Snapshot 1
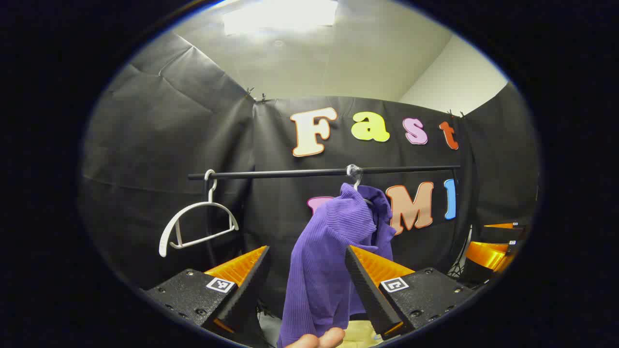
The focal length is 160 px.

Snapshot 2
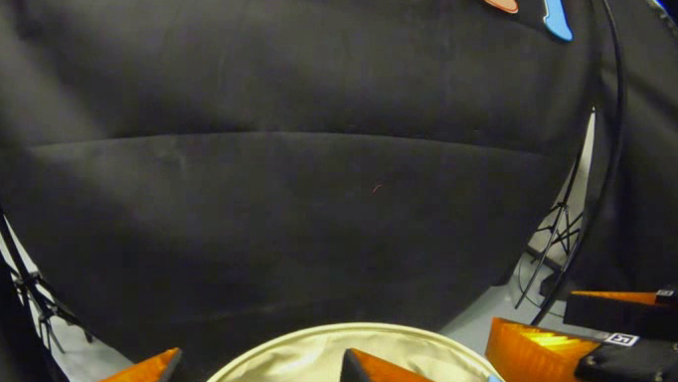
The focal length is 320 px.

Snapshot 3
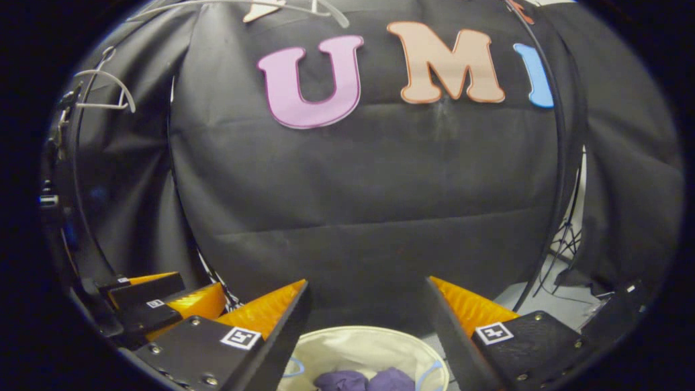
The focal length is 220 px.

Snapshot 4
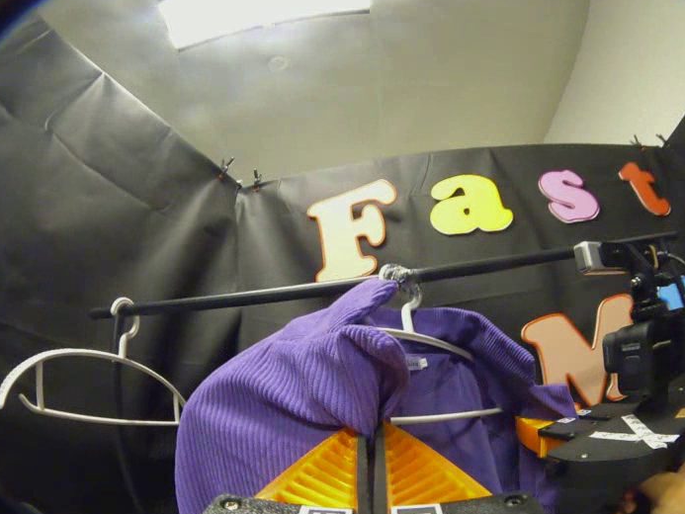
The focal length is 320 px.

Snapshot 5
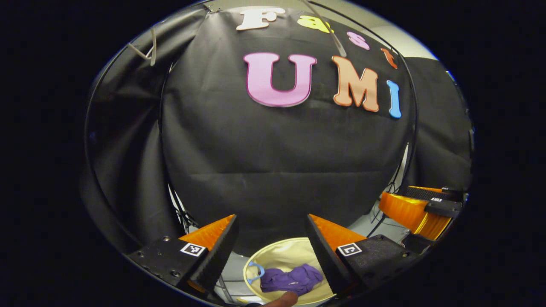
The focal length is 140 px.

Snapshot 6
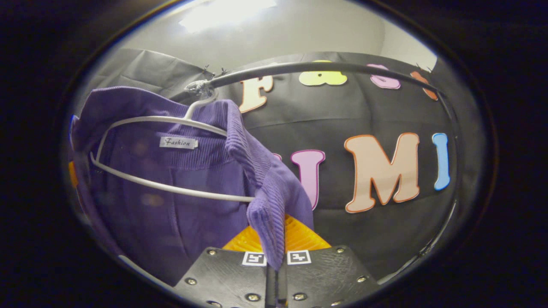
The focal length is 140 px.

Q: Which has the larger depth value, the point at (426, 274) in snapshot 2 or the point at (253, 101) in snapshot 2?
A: The point at (426, 274) in snapshot 2
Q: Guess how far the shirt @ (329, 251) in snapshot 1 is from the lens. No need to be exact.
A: Roughly 212mm
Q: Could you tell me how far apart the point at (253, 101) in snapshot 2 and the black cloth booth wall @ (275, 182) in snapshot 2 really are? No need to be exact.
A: Roughly 137mm
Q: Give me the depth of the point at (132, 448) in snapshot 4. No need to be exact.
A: Roughly 361mm
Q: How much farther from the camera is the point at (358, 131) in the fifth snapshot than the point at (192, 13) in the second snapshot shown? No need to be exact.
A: 204mm
